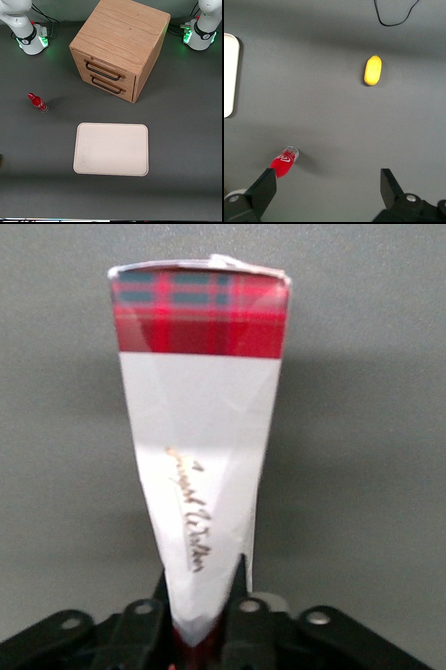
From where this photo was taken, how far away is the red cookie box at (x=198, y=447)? Approximately 4.0 inches
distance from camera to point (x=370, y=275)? Approximately 7.3 inches
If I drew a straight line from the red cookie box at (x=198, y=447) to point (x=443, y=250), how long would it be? Approximately 6.2 inches
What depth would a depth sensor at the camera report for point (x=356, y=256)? Approximately 7.2 inches
